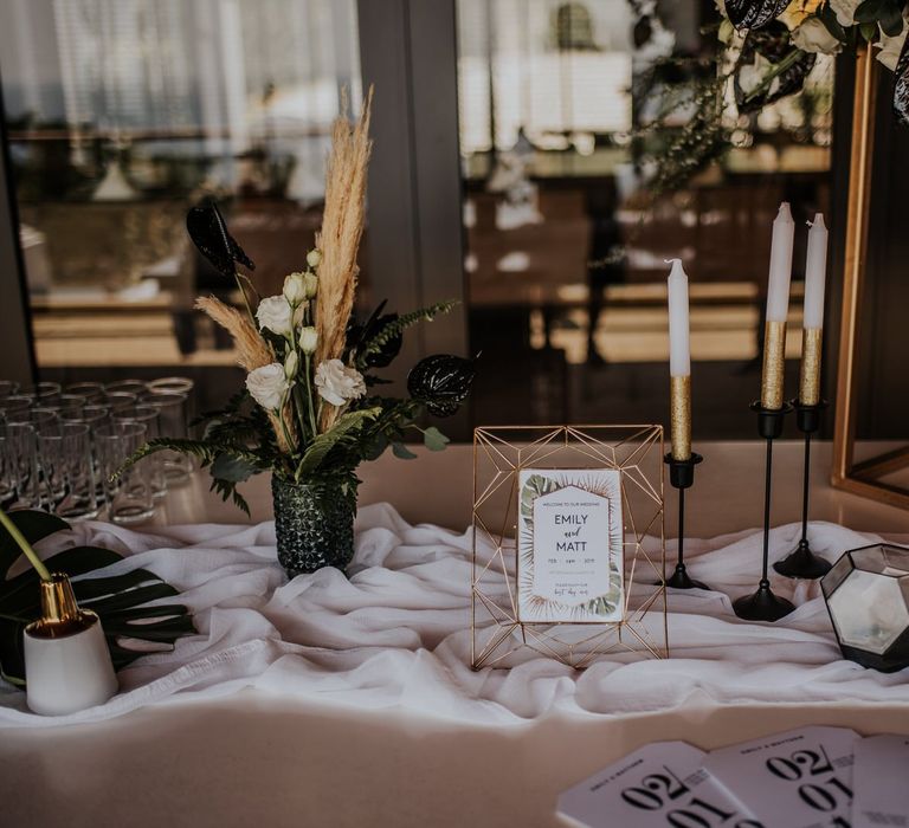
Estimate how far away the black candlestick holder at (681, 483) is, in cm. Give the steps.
Endpoints: (691, 454), (691, 589)
True size ≈ 14.5 cm
Apparent size = 589 - 454 = 135 px
Focal length ≈ 1070 px
Distance from the camera = focal length · true size / apparent size = 1070 · 14.5 / 135 = 114.9 cm
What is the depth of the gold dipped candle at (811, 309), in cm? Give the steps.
Endpoints: (818, 212), (808, 406)
True size ≈ 22.0 cm
Apparent size = √((818 - 808)² + (406 - 212)²) = 194 px
Distance from the camera = focal length · true size / apparent size = 1070 · 22.0 / 194 = 121.3 cm
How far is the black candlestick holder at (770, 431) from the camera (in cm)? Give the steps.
Endpoints: (764, 407), (763, 622)
True size ≈ 23.3 cm
Apparent size = √((764 - 763)² + (622 - 407)²) = 215 px
Distance from the camera = focal length · true size / apparent size = 1070 · 23.3 / 215 = 116.0 cm
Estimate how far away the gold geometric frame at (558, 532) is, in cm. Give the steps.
Endpoints: (575, 425), (577, 670)
True size ≈ 25.5 cm
Apparent size = √((577 - 575)² + (670 - 425)²) = 245 px
Distance from the camera = focal length · true size / apparent size = 1070 · 25.5 / 245 = 111.4 cm
